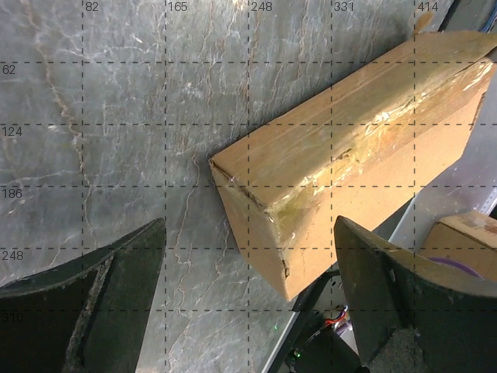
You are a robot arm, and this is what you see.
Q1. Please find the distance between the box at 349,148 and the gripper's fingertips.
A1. The Euclidean distance from the gripper fingertips to the box at 349,148 is 61 millimeters.

